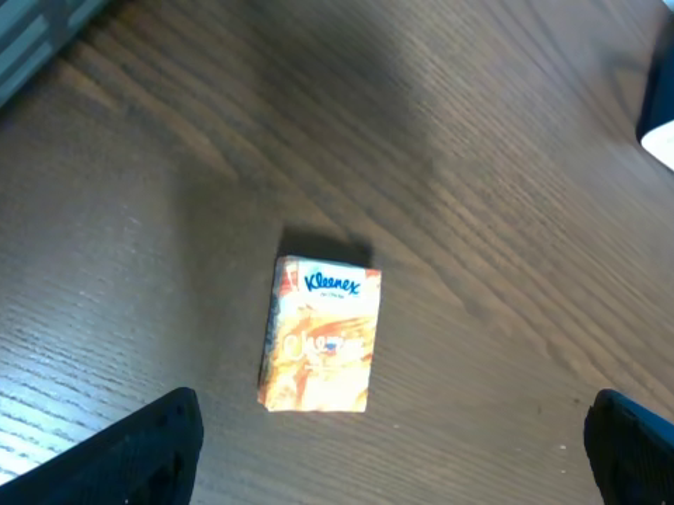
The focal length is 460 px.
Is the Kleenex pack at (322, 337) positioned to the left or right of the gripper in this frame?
left
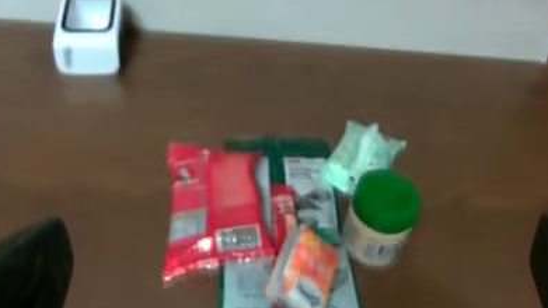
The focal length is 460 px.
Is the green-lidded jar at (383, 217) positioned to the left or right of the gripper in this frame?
right
